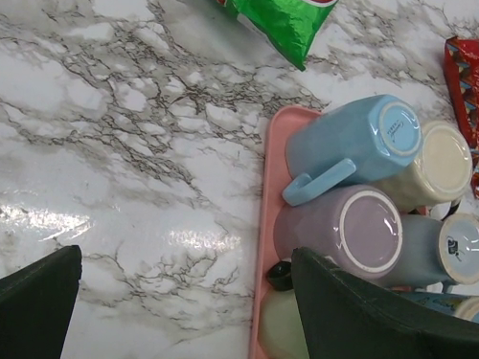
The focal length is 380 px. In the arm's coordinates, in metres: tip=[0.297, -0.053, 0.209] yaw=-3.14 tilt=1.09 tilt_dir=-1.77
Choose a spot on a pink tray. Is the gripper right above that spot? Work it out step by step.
Pink tray: at (292, 118)
Where the gripper would land: (116, 267)
Gap right in the image ~ 0.180 m
Gap up in the image ~ 0.161 m
Image right, in the arm's axes = (cos(yaw), sin(yaw)) = (cos(-3.14), sin(-3.14)) = (-1.000, -0.002)
Image up, in the arm's axes = (-sin(yaw), cos(yaw)) = (0.002, -1.000)
Move = gap right * image right + gap up * image up = 0.180 * (-1.000, -0.002) + 0.161 * (0.002, -1.000) = (-0.180, -0.161) m
New position = tip + move = (0.297, -0.053) + (-0.180, -0.161) = (0.117, -0.214) m
Length of the move = sqrt((-0.180)**2 + (-0.161)**2) = 0.241 m
Lined up (within 0.02 m)? 0.241 >= 0.02, so no
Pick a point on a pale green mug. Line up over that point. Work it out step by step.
Pale green mug: at (280, 330)
Where the gripper would land: (116, 267)
Gap right in the image ~ 0.138 m
Gap up in the image ~ -0.056 m
Image right, in the arm's axes = (cos(yaw), sin(yaw)) = (cos(-3.14), sin(-3.14)) = (-1.000, -0.002)
Image up, in the arm's axes = (-sin(yaw), cos(yaw)) = (0.002, -1.000)
Move = gap right * image right + gap up * image up = 0.138 * (-1.000, -0.002) + (-0.056) * (0.002, -1.000) = (-0.138, 0.056) m
New position = tip + move = (0.297, -0.053) + (-0.138, 0.056) = (0.159, 0.003) m
Length of the move = sqrt((-0.138)**2 + 0.056**2) = 0.149 m
Lined up before moving (within 0.02 m)? 0.149 >= 0.02, so no
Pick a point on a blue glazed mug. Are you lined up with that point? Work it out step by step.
Blue glazed mug: at (363, 142)
Where the gripper would land: (116, 267)
Gap right in the image ~ 0.182 m
Gap up in the image ~ 0.101 m
Image right, in the arm's axes = (cos(yaw), sin(yaw)) = (cos(-3.14), sin(-3.14)) = (-1.000, -0.002)
Image up, in the arm's axes = (-sin(yaw), cos(yaw)) = (0.002, -1.000)
Move = gap right * image right + gap up * image up = 0.182 * (-1.000, -0.002) + 0.101 * (0.002, -1.000) = (-0.182, -0.101) m
New position = tip + move = (0.297, -0.053) + (-0.182, -0.101) = (0.115, -0.154) m
Length of the move = sqrt((-0.182)**2 + (-0.101)**2) = 0.208 m
Lined up (within 0.02 m)? 0.208 >= 0.02, so no
